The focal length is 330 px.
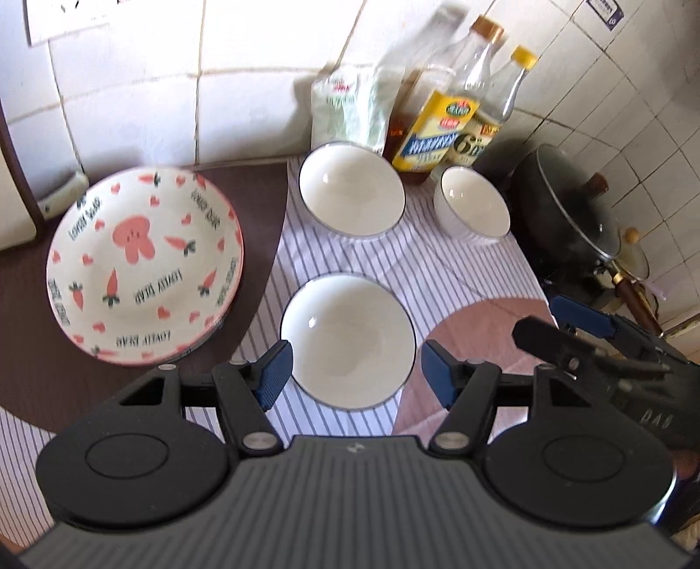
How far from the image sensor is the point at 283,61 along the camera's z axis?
28.2 centimetres

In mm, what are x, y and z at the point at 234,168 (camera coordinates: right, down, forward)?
(-144, -129, 373)

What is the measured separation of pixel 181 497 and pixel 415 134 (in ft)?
1.319

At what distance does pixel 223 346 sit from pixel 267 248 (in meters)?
0.115

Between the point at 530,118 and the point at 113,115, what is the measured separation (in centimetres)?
64.8

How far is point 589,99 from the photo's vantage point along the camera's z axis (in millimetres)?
473

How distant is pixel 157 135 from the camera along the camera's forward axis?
0.966 feet

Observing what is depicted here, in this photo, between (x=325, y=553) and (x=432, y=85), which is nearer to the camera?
(x=325, y=553)

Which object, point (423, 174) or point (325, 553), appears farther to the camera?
point (423, 174)

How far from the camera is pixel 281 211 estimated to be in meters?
0.367

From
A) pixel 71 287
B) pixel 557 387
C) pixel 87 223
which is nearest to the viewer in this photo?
pixel 557 387

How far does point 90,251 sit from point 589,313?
436mm

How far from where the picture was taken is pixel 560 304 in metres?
0.223

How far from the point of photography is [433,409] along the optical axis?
0.315m

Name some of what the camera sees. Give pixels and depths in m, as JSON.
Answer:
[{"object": "pink carrot-patterned plates", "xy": [145, 263], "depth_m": 0.263}]

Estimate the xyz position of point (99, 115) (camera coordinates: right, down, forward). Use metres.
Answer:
(-0.256, -0.160, 0.231)

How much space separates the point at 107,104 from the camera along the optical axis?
226 mm

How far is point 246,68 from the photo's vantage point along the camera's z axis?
0.890ft
